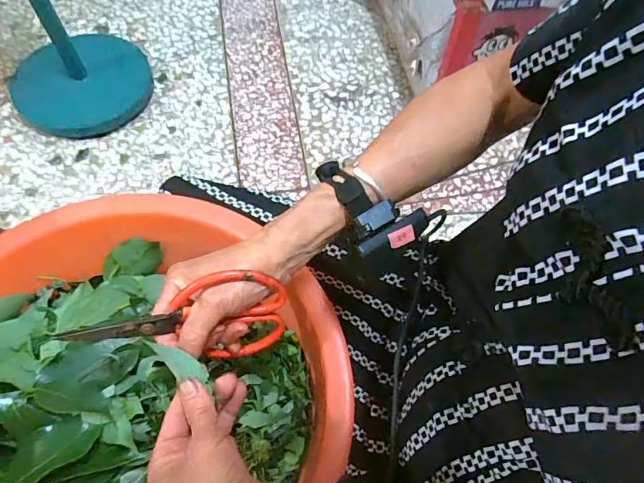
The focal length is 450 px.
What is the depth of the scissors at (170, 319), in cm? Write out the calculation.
Edge pixels: (55, 335), (283, 306)
Real size parallel to the image plane ≈ 17.2 cm
Apparent size = √((283 - 55)² + (335 - 306)²) = 230 px
Depth = focal length × real size / apparent size = 450 × 17.2 / 230 = 33.7 cm
